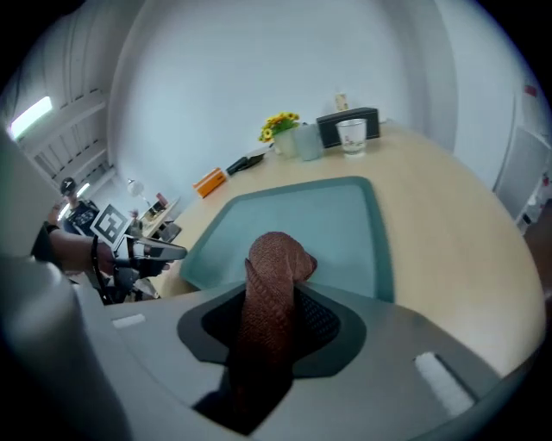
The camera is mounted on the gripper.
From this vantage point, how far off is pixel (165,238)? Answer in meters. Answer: 0.391 m
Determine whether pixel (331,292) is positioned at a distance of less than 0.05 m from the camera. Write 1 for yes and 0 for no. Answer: 0
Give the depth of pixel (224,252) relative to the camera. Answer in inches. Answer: 8.9 in
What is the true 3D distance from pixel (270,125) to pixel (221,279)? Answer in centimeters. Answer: 56.8 cm
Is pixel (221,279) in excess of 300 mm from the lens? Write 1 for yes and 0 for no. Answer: 0
